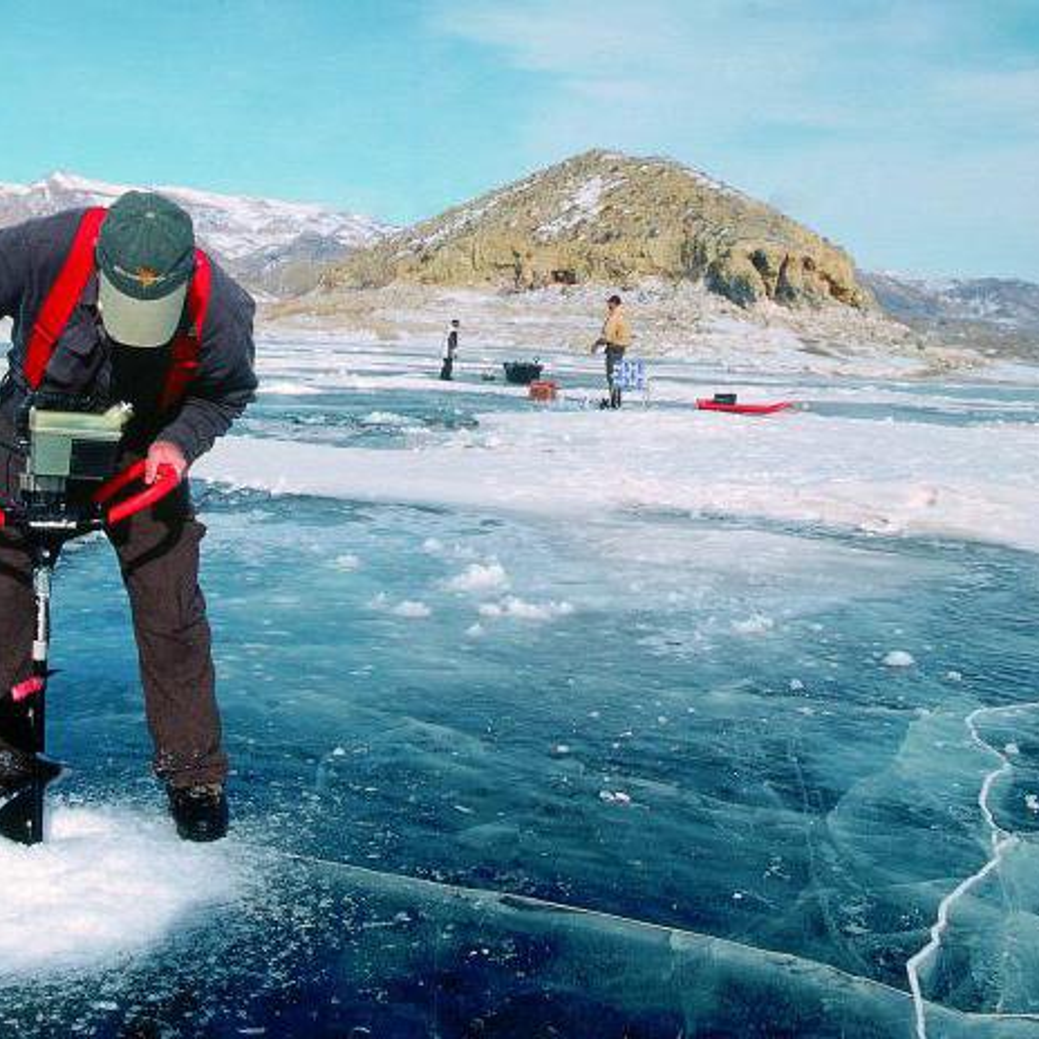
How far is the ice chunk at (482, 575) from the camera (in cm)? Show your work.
Edges: (449, 580), (508, 577)
Actual span ~ 31.4 cm
Span in the image = sqrt((508 - 449)**2 + (580 - 577)**2) = 59 px
Focal length ~ 1160 px
Distance = focal length * actual span / span in the image = 1160 * 31.4 / 59 = 617.4 cm
